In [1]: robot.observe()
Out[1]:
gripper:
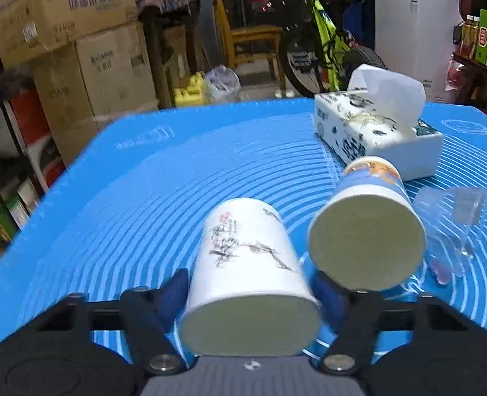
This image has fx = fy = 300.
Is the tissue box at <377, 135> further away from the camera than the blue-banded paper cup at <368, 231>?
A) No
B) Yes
B
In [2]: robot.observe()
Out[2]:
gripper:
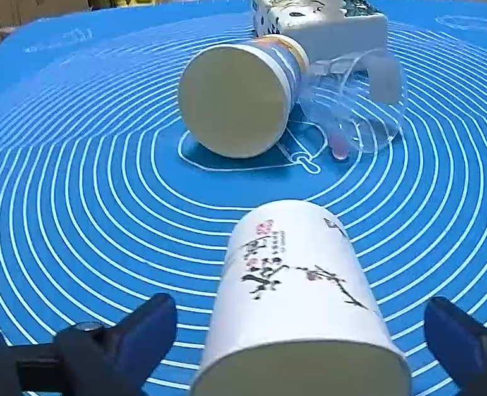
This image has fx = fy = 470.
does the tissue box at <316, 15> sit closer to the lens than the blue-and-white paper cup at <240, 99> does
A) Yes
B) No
B
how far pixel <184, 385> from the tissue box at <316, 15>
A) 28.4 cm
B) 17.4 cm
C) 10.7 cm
A
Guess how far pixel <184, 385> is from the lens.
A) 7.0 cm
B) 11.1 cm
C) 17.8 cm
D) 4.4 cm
C
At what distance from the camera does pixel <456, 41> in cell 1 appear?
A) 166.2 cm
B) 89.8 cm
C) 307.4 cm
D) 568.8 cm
B
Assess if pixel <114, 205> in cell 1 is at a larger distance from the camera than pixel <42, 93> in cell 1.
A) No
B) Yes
A
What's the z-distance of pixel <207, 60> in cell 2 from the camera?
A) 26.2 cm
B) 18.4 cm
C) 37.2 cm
A
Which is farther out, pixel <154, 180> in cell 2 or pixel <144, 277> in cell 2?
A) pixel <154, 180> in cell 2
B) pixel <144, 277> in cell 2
A
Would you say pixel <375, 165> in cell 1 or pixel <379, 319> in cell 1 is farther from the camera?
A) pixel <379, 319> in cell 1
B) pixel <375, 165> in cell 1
B
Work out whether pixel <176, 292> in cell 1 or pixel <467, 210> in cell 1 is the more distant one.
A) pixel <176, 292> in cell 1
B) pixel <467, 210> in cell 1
B
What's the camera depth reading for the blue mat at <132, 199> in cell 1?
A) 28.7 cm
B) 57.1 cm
A
